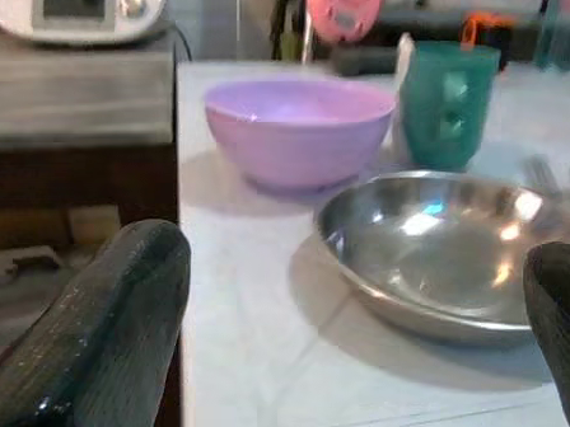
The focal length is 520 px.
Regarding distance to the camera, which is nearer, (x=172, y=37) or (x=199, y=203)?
(x=199, y=203)

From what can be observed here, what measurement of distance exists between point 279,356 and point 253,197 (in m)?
0.168

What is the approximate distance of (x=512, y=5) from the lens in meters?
0.854

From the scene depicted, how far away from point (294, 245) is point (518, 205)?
0.140 m

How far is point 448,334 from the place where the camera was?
0.222 meters

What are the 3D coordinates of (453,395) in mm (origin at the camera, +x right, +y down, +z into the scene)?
(70, 76, 207)

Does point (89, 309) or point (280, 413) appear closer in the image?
point (89, 309)

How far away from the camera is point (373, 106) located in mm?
404

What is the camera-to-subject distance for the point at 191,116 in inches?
21.98

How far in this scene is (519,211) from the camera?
0.306 meters

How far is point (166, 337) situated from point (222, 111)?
0.273 metres

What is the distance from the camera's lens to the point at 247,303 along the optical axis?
0.873 feet

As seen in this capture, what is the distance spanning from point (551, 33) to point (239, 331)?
827 millimetres

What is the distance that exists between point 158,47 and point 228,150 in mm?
553

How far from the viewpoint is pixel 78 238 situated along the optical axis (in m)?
1.084

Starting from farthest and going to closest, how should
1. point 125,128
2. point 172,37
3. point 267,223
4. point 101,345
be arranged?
point 172,37 > point 125,128 > point 267,223 > point 101,345

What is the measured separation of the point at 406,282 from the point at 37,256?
0.900 meters

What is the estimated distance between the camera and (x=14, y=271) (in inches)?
39.86

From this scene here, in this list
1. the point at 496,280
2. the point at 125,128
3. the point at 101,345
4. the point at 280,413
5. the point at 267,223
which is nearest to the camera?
the point at 101,345

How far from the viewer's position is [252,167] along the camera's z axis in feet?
1.205

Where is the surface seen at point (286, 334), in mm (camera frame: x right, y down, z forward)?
(1, 57, 243)

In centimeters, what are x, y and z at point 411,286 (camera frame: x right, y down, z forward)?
(6.9, 4.0, 27.5)

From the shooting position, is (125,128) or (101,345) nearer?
(101,345)
